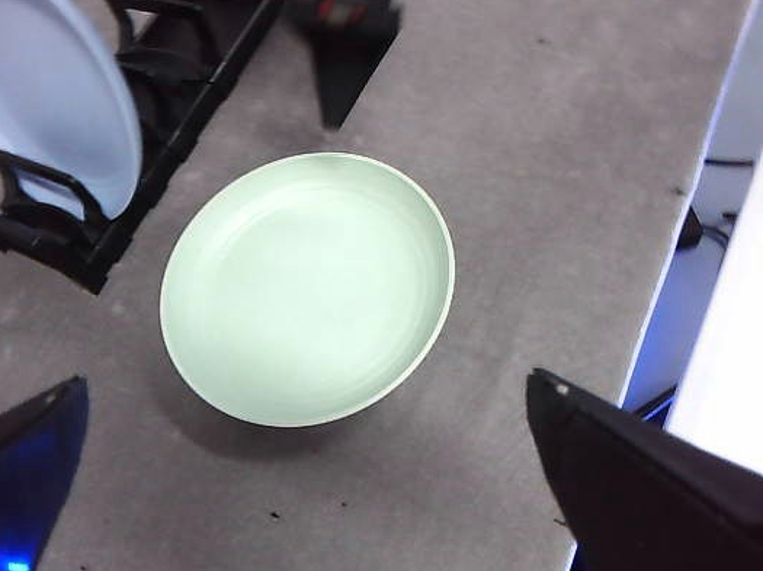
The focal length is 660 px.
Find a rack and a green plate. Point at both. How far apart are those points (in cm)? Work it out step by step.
Rack: pixel (198, 42), depth ~ 57.4 cm
Green plate: pixel (305, 289), depth ~ 45.4 cm
Offset across the image ~ 23.0 cm
Depth offset = 57.4 - 45.4 = 12.0 cm
Total distance = sqrt(offset across the image**2 + depth offset**2) = sqrt(23.0**2 + 12.0**2) = 25.9 cm
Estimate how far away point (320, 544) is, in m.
0.378
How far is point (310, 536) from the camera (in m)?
0.382
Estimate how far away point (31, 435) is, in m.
0.107
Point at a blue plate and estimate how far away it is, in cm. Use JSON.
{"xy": [29, 77], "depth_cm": 48.9}
